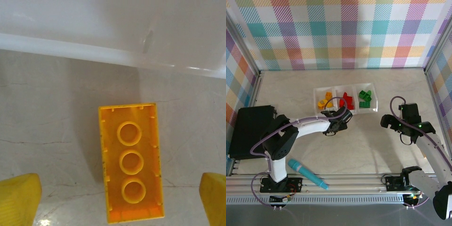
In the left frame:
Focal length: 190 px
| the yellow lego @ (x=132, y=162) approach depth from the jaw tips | 0.013 meters |
